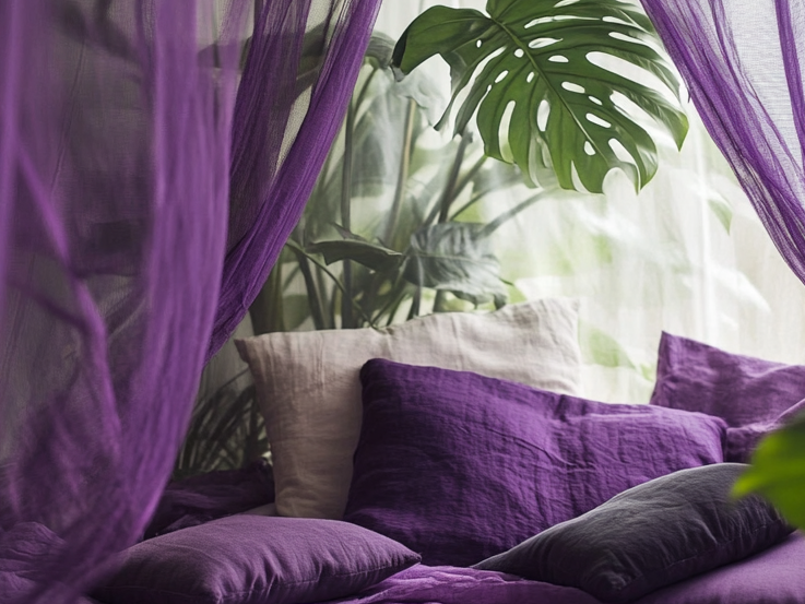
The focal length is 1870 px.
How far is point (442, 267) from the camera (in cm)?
320.6
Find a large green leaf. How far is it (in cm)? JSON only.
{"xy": [554, 80], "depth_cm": 309.3}
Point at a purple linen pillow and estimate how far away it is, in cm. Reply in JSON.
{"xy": [502, 457], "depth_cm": 278.0}
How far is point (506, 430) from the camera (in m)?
2.806
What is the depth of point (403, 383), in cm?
285.9
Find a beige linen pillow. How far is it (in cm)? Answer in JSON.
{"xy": [334, 400], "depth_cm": 295.3}
